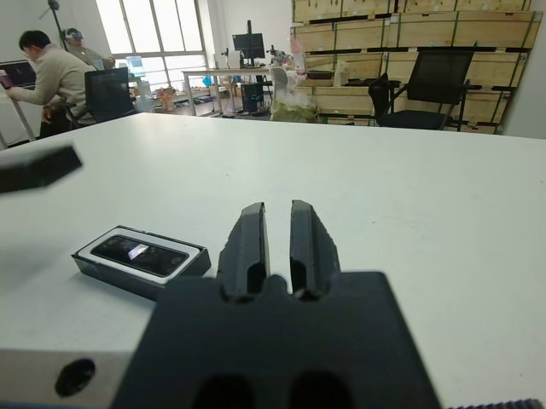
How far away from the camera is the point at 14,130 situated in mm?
2818

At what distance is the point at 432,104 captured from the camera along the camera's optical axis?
222.6cm

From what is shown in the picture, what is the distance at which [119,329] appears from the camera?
17.5 centimetres

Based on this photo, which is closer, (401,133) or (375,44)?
(401,133)

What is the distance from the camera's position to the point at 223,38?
15.123 feet

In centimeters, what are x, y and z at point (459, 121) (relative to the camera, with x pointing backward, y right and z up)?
(-210.3, 148.4, 81.4)

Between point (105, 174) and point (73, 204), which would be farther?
point (105, 174)

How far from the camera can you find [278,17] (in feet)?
12.072

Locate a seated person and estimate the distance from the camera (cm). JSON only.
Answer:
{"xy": [44, 73], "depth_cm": 178.6}

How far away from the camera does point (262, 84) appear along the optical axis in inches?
163.96

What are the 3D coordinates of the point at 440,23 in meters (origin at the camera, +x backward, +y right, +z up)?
(-2.142, 1.374, 1.692)

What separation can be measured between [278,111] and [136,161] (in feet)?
7.673

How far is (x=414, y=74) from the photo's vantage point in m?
2.178

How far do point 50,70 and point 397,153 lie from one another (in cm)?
252.9

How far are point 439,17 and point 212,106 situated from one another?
362.0cm

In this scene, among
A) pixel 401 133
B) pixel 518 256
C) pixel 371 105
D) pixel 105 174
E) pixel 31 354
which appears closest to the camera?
pixel 31 354

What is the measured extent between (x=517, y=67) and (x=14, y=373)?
3094 mm

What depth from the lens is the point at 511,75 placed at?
80.34 inches
